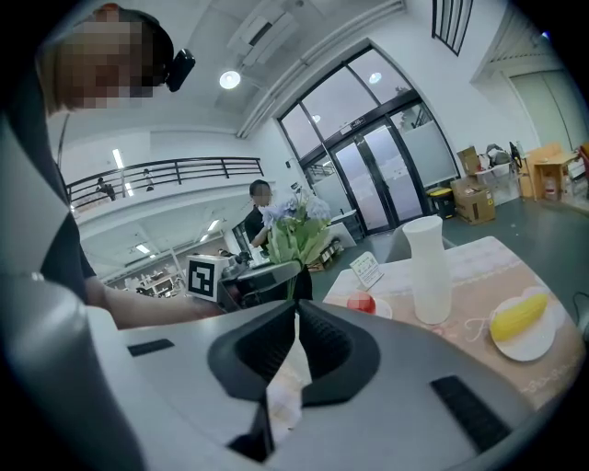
The straight-line distance between the surface at 280,167 and the surface at 326,108 is 2.2 m.
Of the pair the surface at 280,167 and the surface at 393,221, the one farther out is the surface at 280,167.
The surface at 316,141 is at a depth of 3.5 m.
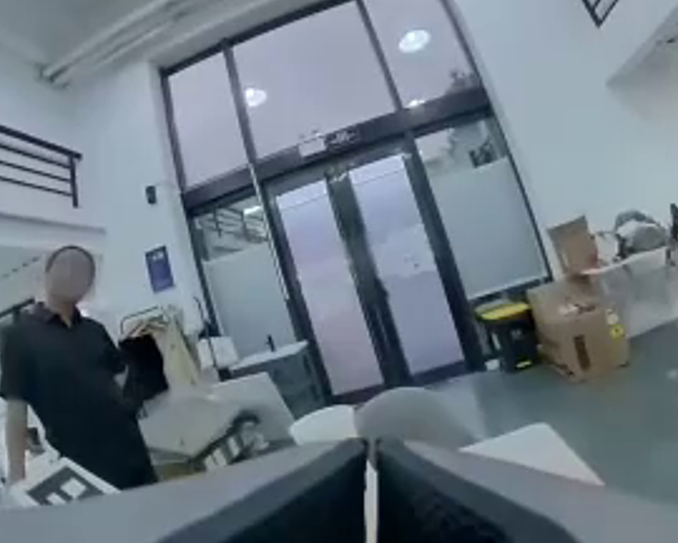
The straight-line distance between the surface at 312,59 and the surface at 375,99 is 0.9 m.
Of the pair the surface at 174,142 and the surface at 448,49, the one farther out is the surface at 174,142.
The surface at 229,230 is at a depth of 4.1 m.
